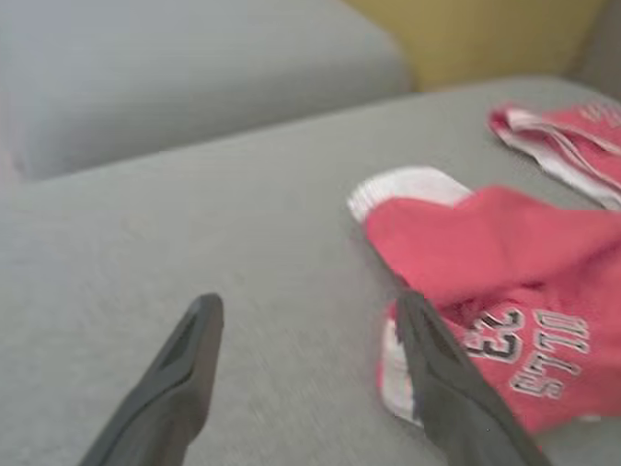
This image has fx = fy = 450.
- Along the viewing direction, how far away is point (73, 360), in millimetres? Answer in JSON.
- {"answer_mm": 228}
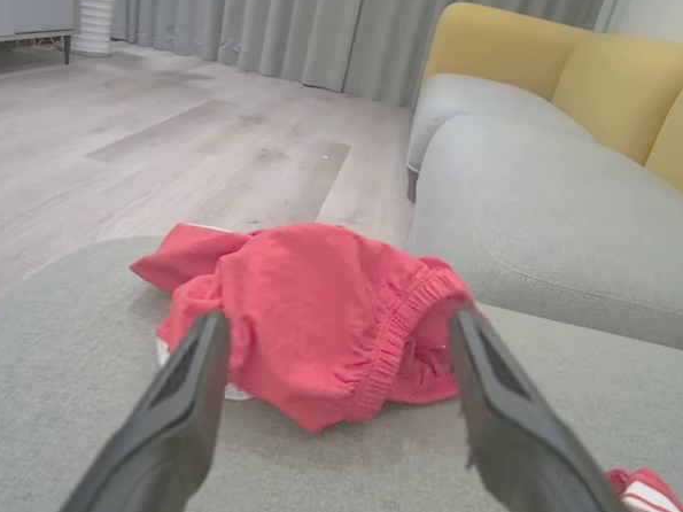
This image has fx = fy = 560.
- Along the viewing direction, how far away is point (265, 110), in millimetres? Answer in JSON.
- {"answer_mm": 2744}
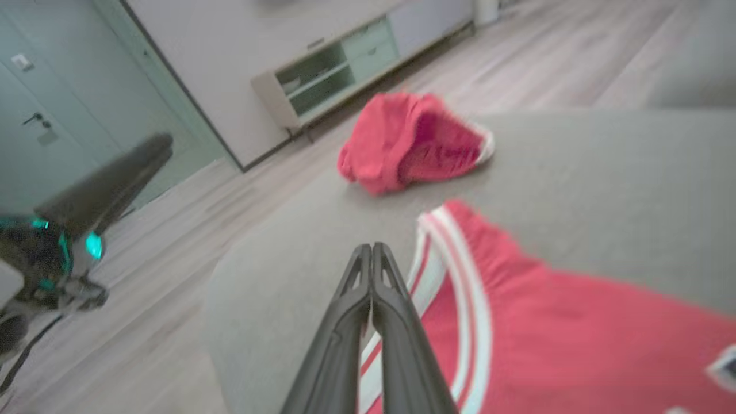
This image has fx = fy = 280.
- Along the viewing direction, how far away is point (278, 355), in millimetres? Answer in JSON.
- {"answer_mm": 239}
